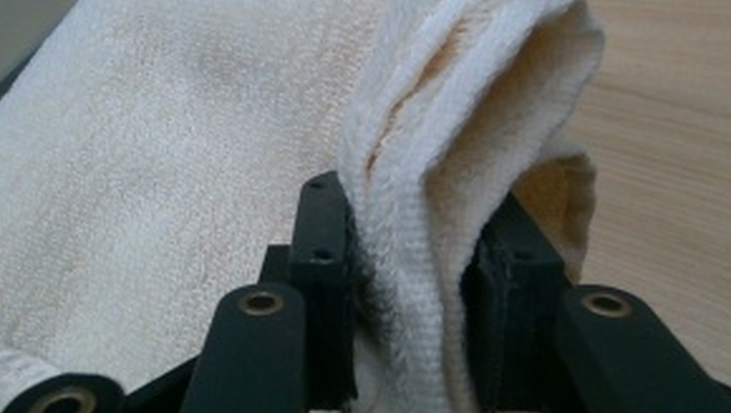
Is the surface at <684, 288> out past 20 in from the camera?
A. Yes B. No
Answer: B.
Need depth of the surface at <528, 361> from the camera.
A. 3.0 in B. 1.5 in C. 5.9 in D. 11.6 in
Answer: A.
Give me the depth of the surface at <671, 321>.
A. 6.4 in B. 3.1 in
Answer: A.
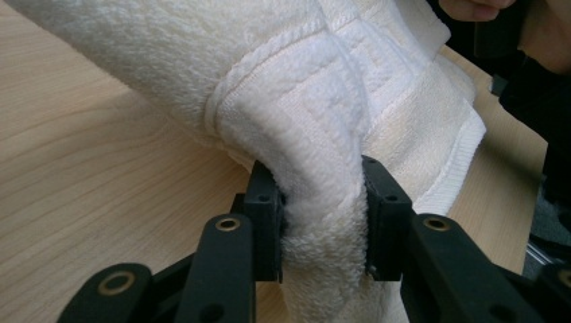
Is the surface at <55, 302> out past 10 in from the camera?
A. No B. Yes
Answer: A.
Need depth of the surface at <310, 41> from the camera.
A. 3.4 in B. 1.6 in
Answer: A.
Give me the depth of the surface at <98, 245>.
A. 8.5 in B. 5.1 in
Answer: B.
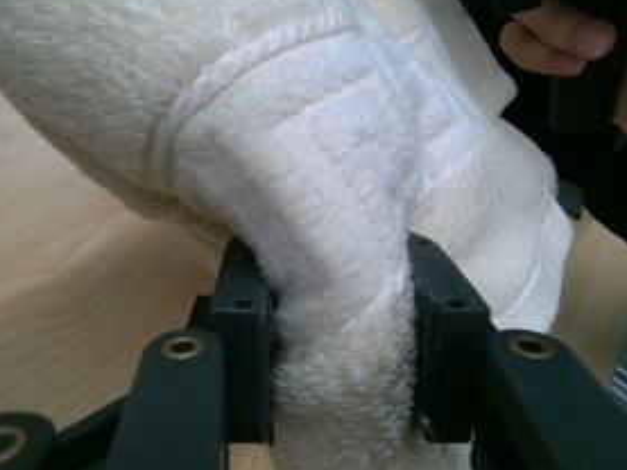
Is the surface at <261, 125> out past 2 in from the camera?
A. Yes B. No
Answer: A.
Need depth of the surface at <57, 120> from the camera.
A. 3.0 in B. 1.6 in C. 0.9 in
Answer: A.
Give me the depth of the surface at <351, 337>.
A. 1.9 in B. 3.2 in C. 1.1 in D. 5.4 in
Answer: B.
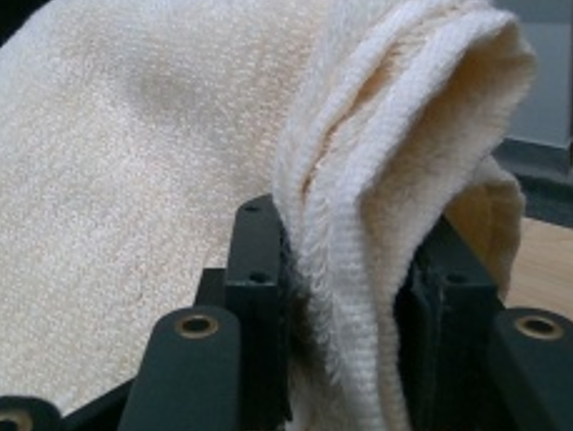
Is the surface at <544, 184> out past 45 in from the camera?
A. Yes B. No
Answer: A.
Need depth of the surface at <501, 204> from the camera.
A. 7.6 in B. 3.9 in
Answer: B.
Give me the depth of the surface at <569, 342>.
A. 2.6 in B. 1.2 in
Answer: A.
